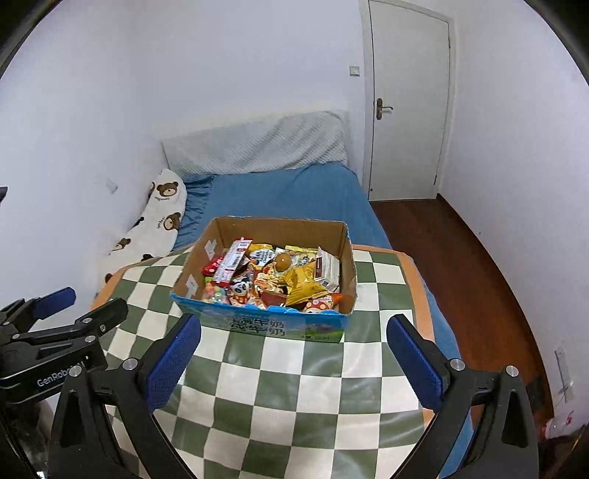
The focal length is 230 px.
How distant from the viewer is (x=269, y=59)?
1.235m

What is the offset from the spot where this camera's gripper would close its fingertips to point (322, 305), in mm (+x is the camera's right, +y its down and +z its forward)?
(55, 73, 303)

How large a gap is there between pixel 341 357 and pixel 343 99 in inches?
70.34

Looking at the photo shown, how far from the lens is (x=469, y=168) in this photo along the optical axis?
4.892ft

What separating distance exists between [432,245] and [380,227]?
85.1 cm

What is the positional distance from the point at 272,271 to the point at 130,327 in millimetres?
397

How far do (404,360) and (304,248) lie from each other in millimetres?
479

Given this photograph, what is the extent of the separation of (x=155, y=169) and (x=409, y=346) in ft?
6.381

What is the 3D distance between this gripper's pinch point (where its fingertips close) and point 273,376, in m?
0.331

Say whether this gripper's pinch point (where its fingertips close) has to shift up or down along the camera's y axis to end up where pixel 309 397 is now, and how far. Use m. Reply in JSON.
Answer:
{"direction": "down", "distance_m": 0.238}

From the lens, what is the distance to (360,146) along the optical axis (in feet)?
5.810

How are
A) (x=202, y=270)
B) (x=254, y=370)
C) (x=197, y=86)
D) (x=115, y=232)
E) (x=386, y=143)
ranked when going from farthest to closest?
(x=386, y=143) → (x=197, y=86) → (x=115, y=232) → (x=202, y=270) → (x=254, y=370)

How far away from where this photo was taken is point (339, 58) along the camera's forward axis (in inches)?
48.53

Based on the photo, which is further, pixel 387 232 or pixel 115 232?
pixel 387 232

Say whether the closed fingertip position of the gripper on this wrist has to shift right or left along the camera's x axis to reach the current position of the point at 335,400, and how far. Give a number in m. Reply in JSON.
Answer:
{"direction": "right", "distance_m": 0.078}

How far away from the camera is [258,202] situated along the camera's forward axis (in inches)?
56.04

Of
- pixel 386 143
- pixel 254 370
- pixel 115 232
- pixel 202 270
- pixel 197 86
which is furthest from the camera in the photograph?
pixel 386 143

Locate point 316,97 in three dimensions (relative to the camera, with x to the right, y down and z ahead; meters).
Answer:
(0.182, -1.176, 1.473)

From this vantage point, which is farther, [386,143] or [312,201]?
[386,143]

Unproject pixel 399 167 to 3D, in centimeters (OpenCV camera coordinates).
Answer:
(101.6, -78.1, 190.9)

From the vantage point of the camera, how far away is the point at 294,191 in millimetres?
1466

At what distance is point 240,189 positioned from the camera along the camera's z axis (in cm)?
155.9

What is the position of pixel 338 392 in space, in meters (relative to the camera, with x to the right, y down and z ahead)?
(0.084, 0.268, 0.358)

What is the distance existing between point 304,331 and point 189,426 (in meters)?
0.316

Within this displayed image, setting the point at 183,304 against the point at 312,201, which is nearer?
the point at 183,304

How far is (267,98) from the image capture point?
146.2cm

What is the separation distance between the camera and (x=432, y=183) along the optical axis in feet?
6.649
